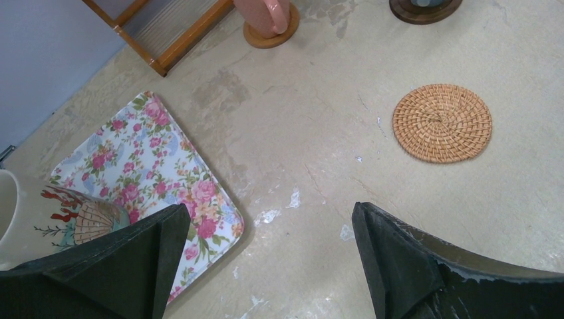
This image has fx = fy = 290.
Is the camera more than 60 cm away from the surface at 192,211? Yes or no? No
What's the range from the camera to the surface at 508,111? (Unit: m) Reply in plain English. The surface at 508,111 is at a depth of 0.302 m.
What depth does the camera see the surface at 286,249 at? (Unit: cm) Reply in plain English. The estimated depth of the surface at 286,249 from the camera is 31.7 cm.
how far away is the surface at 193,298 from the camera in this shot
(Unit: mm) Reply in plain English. The surface at 193,298 sits 328 mm from the camera.
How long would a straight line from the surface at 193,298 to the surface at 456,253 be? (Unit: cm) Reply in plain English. The straight-line distance between the surface at 193,298 and the surface at 456,253 is 31.9 cm.
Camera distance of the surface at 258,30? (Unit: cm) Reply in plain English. The surface at 258,30 is at a depth of 40.5 cm.
